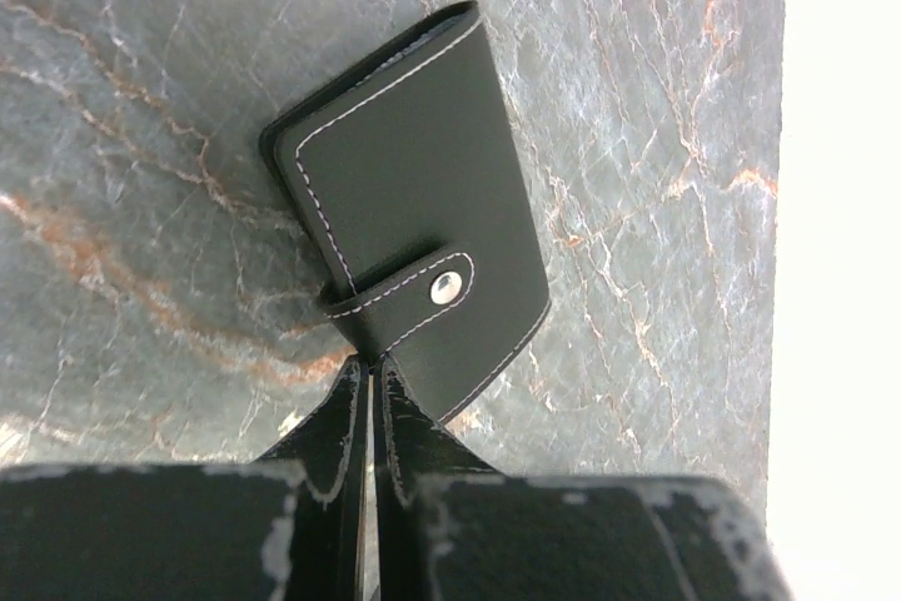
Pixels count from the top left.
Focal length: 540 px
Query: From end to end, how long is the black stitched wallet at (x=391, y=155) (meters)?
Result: 0.105
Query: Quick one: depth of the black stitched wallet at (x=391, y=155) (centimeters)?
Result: 13.3
